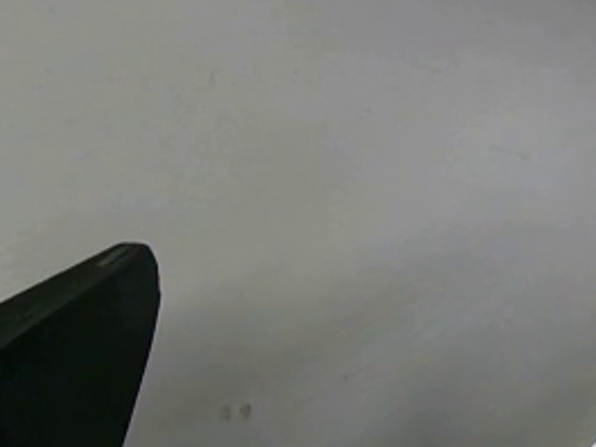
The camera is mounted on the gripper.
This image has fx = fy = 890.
Q: distance between the spot at 317,344 and the spot at 332,346, in centimetres?
0.5 centimetres
Estimate how far from the lens the spot at 50,179 is. I need it in centimetres.
24.4 centimetres
camera to the spot at 296,308 distance pls
I need it in centimetres.
25.8 centimetres
